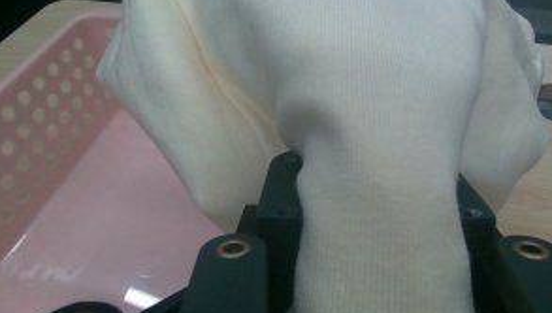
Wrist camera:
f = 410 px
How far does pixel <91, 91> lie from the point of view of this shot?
~335 millimeters
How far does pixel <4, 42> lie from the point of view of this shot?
~467 millimeters
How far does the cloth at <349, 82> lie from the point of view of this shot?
~78 millimeters
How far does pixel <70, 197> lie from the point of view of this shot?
~314 millimeters
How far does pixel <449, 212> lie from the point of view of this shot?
~71 millimeters
